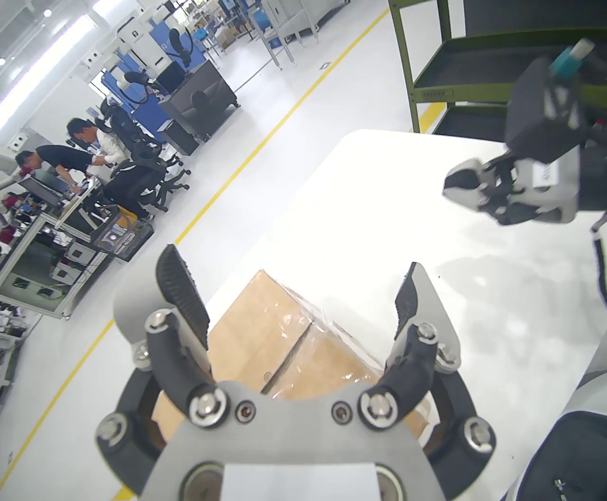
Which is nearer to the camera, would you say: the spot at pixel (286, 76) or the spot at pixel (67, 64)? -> The spot at pixel (286, 76)
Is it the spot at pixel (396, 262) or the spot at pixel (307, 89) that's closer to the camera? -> The spot at pixel (396, 262)
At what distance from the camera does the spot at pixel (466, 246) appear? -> 0.35 m
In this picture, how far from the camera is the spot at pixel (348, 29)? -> 2.70 m
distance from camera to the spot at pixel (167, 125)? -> 3.03 m
